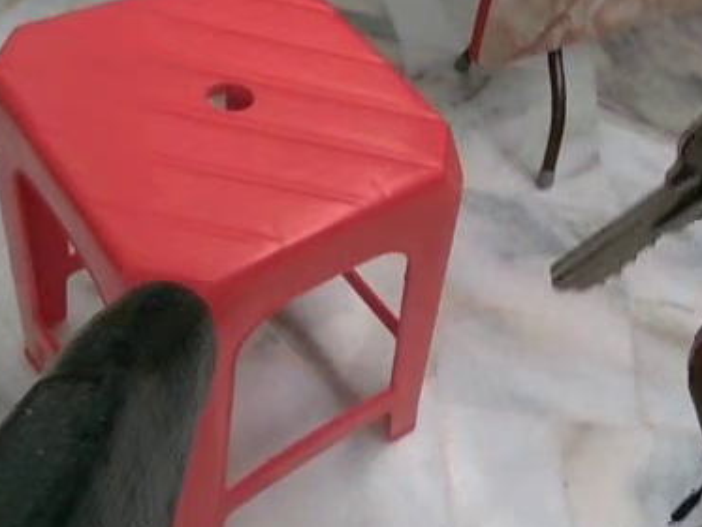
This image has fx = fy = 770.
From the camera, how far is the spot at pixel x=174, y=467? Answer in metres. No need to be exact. The camera is 0.09 metres from the spot at pixel x=174, y=467.
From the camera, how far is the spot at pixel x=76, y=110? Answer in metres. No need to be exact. The camera is 0.55 metres from the spot at pixel x=76, y=110.
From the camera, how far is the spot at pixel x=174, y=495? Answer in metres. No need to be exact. The camera is 0.09 metres from the spot at pixel x=174, y=495.
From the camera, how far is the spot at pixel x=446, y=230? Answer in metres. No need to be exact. The camera is 0.59 metres from the spot at pixel x=446, y=230.
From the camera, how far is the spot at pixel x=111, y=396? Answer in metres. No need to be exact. The camera is 0.07 metres from the spot at pixel x=111, y=396.
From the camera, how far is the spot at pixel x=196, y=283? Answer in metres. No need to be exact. The camera is 0.47 metres from the spot at pixel x=196, y=283.
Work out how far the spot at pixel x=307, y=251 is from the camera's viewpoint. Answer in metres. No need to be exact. Close to 0.50 metres.
